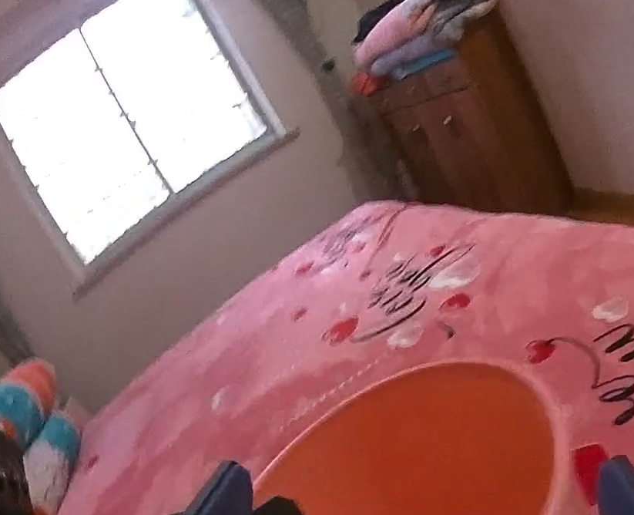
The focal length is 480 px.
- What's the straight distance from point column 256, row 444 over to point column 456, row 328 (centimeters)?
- Somewhere around 39.1 centimeters.
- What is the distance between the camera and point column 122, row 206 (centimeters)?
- Roughly 261.0 centimeters from the viewpoint.
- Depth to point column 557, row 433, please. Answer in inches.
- Roughly 6.6 inches.
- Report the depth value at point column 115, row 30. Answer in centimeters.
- It's 244.3 centimeters away.
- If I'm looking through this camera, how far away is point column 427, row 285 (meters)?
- That's 0.889 meters.
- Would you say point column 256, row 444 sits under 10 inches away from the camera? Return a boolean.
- False
